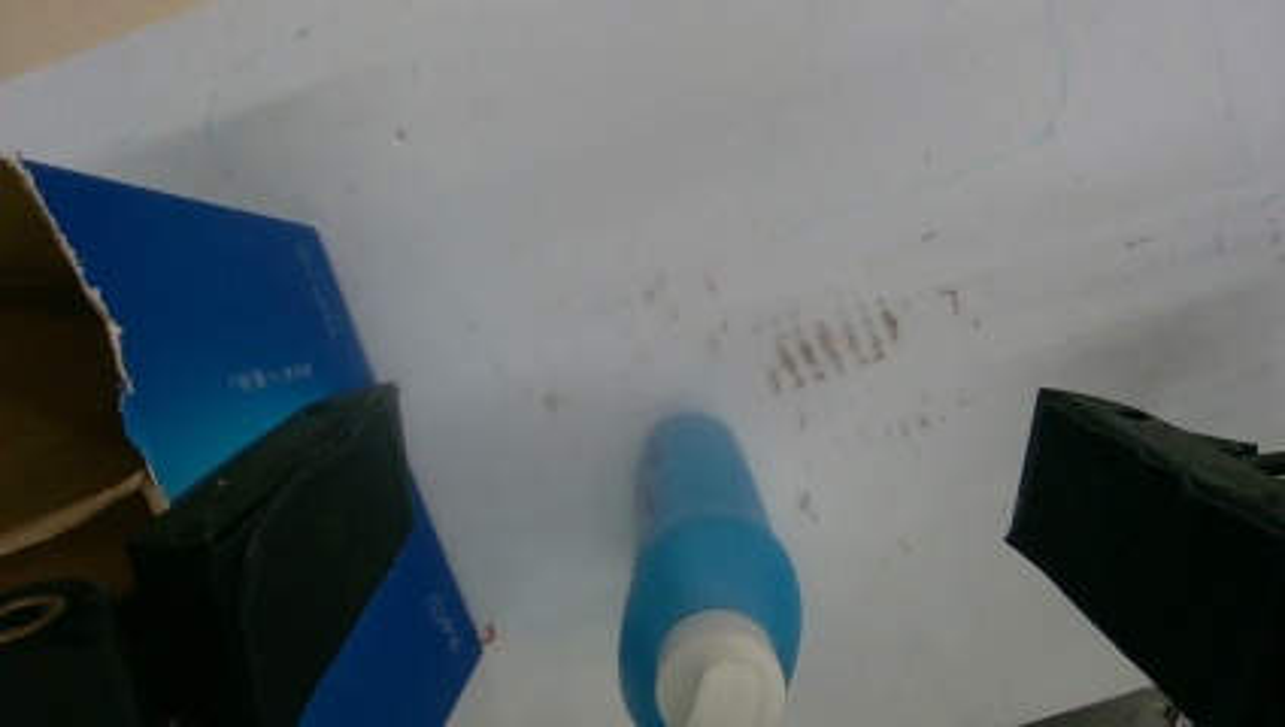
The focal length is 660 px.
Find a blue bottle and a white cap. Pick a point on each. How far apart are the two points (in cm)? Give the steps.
Blue bottle: at (710, 628), depth ≈ 16.6 cm
White cap: at (719, 677), depth ≈ 15.8 cm
Gap across the image ≈ 0.9 cm
Depth gap = 16.6 − 15.8 = 0.8 cm
Distance = √(gap across the image² + depth gap²) = √(0.9² + 0.8²) = 1.2 cm
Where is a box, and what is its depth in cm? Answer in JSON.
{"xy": [177, 325], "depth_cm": 21.7}
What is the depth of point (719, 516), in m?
0.200
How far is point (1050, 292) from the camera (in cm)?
33.3
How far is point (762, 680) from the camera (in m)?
0.160
